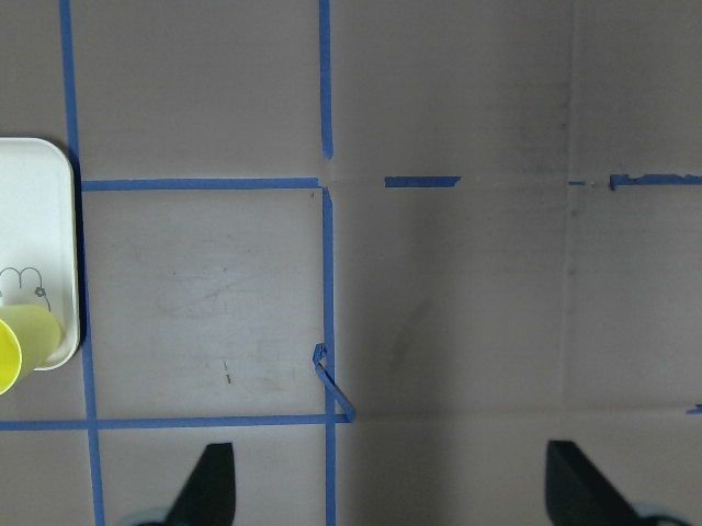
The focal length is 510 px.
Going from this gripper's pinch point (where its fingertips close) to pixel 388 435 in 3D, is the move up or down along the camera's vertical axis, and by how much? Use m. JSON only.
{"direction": "down", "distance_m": 0.121}

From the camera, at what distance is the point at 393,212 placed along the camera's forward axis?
498 millimetres

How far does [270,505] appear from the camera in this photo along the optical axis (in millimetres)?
529

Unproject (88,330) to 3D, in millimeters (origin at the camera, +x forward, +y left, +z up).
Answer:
(501, 264, -67)

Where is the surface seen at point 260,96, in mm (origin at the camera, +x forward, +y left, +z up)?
(481, 90, 157)

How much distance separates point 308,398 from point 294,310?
9.2cm

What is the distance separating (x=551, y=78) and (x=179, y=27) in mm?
355

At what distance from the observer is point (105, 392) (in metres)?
0.509

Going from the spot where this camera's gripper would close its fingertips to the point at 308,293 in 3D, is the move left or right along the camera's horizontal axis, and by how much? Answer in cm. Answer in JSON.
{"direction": "left", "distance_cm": 5.9}

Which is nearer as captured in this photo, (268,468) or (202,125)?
(202,125)

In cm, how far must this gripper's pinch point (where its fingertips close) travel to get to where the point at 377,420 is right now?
37.6

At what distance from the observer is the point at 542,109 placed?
1.612 ft

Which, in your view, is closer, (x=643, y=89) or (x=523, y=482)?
(x=643, y=89)

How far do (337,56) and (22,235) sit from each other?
1.138ft

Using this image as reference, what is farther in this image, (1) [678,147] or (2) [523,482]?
(2) [523,482]

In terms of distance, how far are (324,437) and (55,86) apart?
42.9 centimetres

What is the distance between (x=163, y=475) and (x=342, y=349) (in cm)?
22.6

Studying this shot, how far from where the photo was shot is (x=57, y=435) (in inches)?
20.16

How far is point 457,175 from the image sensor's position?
1.627 feet

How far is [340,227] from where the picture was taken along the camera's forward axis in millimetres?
498

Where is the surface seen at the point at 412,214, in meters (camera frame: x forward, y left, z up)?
(0.499, -0.056, 0.047)

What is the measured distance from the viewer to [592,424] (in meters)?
0.531

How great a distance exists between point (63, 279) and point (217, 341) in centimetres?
16.0

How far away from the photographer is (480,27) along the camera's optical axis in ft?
1.576

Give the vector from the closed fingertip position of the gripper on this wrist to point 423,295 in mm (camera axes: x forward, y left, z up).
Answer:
(348, -56, 25)
